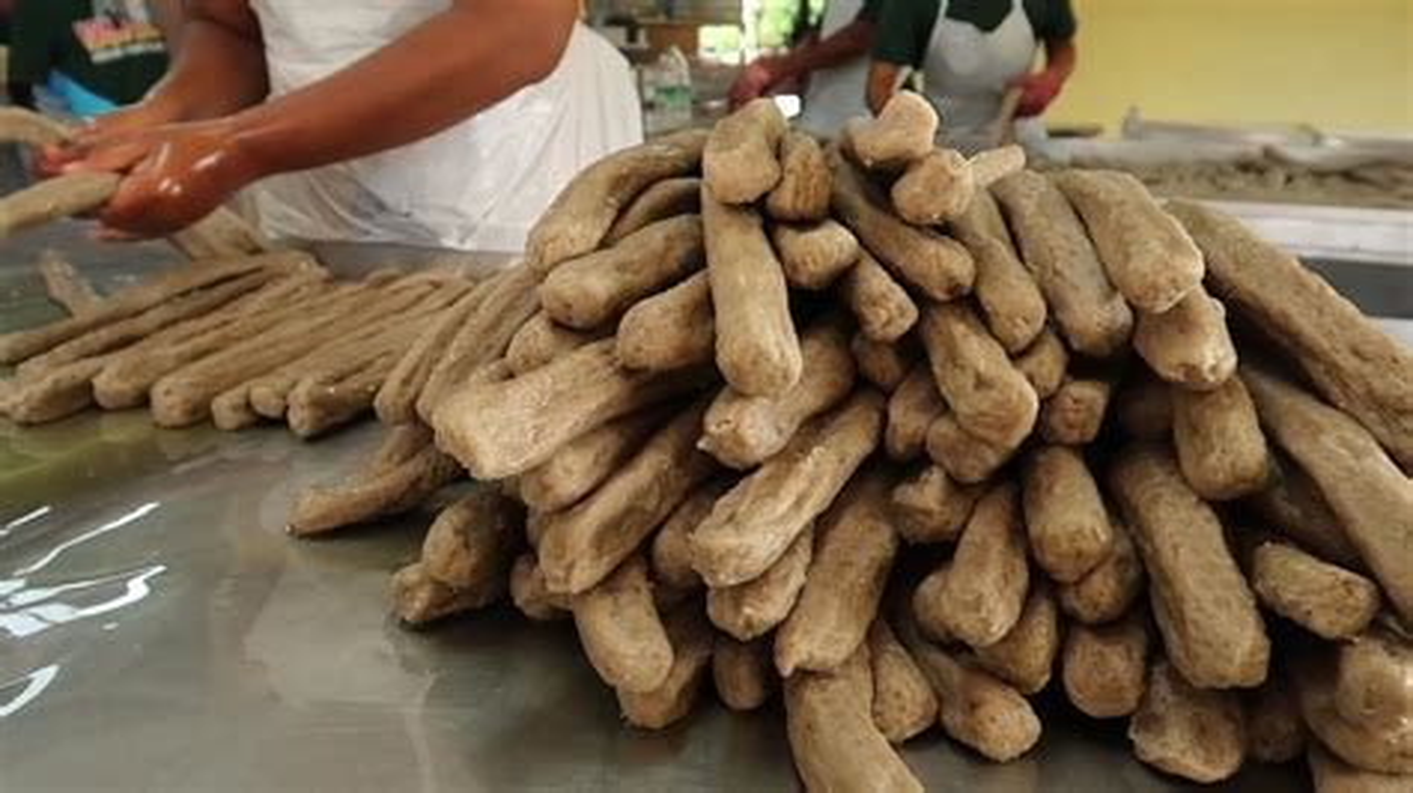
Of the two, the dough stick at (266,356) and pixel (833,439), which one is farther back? The dough stick at (266,356).
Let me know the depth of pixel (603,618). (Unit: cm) 92.5 cm.
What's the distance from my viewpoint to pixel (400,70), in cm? 155.6 cm.
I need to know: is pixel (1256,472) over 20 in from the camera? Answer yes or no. Yes.
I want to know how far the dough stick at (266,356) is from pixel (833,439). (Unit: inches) 22.8 in.
